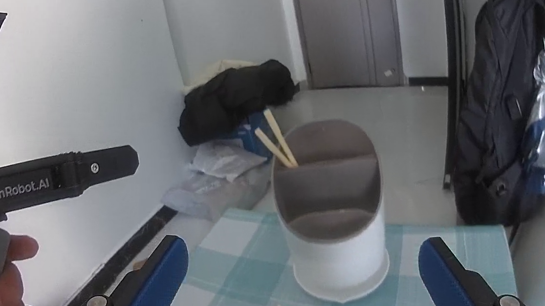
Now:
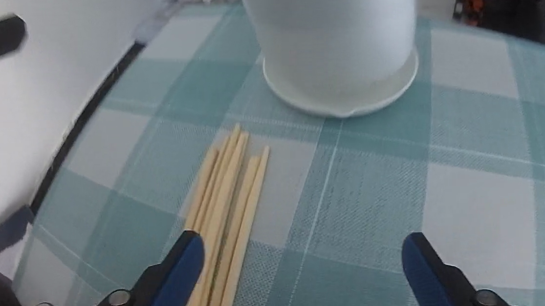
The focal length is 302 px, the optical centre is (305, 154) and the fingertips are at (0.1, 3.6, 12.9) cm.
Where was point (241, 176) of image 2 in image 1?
out of view
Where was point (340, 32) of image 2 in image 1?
[339, 262]
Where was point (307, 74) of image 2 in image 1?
[321, 281]
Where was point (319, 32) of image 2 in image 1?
[329, 262]
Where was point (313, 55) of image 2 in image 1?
[325, 273]
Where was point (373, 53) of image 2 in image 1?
[359, 270]
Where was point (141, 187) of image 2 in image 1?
out of view
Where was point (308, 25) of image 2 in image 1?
[323, 260]
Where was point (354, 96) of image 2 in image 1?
[348, 291]
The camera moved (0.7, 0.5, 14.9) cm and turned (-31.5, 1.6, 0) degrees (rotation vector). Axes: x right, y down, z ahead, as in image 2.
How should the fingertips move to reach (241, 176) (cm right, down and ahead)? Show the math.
Match in image 1: out of view, so can't triangulate
Depth: about 19.2 cm
Right of the camera = (x - centre x) * depth / focal length = (241 - 305) * 19.2 / 302 = -4.1 cm
Down from the camera = (y - centre y) * depth / focal length = (176 - 154) * 19.2 / 302 = 1.4 cm
From the fingertips = (right, down, depth) - fingertips = (-4.1, 1.4, 19.2) - (0.1, 3.6, 12.9) = (-4.2, -2.2, 6.3) cm
Between the fingers? no
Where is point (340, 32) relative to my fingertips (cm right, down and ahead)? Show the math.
Match in image 1: (339, 262)
Lens distortion: too large to triangulate
Depth: about 13.9 cm
Right of the camera: about 1.7 cm
Down from the camera: about -6.0 cm
From the fingertips = (right, down, depth) - fingertips = (1.7, -6.0, 13.9) - (0.1, 3.6, 12.9) = (1.6, -9.6, 1.0) cm
Between the fingers? no
